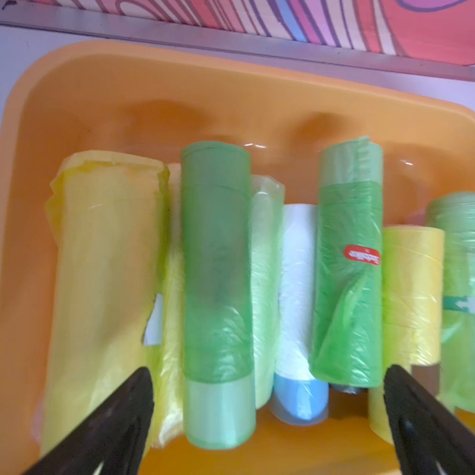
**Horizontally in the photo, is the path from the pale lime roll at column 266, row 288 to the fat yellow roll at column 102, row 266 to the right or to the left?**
Left.

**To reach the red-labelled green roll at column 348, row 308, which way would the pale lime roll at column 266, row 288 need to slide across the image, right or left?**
Right.

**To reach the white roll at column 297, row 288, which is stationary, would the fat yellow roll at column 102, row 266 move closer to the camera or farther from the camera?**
Farther.

